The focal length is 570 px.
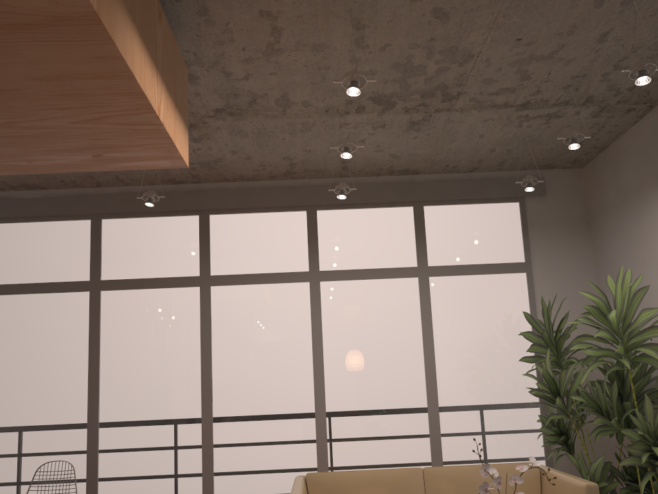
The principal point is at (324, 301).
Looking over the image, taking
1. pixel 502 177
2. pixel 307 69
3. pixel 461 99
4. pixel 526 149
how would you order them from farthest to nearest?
pixel 502 177 → pixel 526 149 → pixel 461 99 → pixel 307 69

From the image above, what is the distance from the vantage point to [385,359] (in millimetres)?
5191

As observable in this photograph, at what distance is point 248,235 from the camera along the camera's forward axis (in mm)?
5356

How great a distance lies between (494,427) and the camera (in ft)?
16.8

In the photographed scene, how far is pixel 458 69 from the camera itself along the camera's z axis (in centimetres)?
367

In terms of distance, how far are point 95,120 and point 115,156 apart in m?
0.39

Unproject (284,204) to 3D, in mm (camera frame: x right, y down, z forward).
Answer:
(-383, -925, 5364)

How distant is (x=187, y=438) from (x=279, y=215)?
7.26 ft

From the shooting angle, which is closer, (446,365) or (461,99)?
(461,99)

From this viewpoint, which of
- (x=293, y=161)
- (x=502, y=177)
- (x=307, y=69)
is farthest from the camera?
(x=502, y=177)

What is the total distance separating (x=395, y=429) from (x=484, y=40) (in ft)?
10.6

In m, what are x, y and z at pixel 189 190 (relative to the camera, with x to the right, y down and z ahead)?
(-1.30, -1.07, 5.43)

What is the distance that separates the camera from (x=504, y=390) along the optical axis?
16.9 ft

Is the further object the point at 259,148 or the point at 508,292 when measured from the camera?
the point at 508,292

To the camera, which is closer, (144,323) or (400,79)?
(400,79)

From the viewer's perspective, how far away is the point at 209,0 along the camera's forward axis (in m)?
2.92

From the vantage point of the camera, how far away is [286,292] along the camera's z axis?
5.28 meters

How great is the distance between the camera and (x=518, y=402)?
16.9 feet

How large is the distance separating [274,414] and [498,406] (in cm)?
202

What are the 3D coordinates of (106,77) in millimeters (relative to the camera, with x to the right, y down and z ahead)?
(-838, -864, 2184)

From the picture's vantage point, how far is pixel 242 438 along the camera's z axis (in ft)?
16.6

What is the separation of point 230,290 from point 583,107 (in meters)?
3.29

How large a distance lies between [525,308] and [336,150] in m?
2.27
